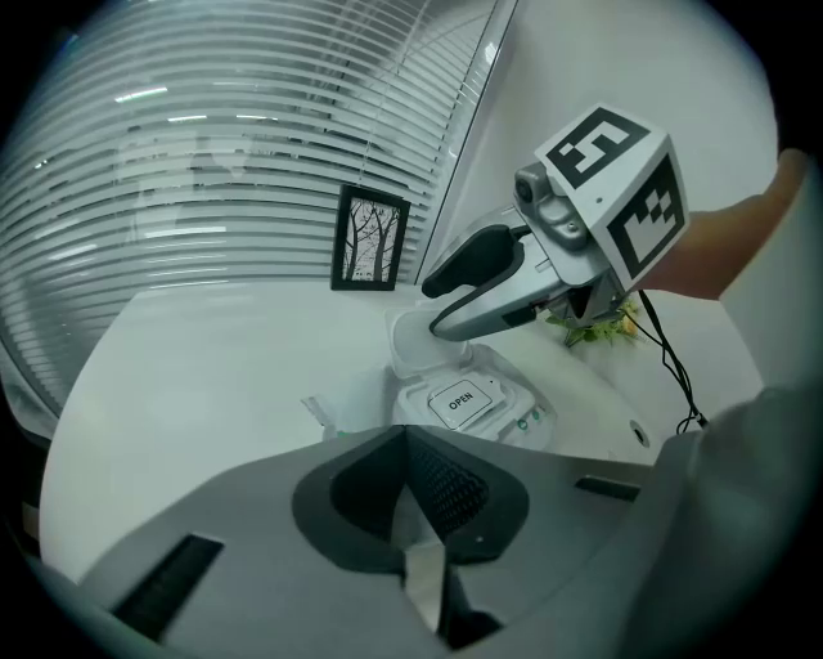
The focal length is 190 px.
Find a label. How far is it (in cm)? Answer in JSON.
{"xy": [458, 403], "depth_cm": 13.8}
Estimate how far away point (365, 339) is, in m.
0.233
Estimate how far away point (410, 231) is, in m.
0.377
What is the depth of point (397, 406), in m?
0.132
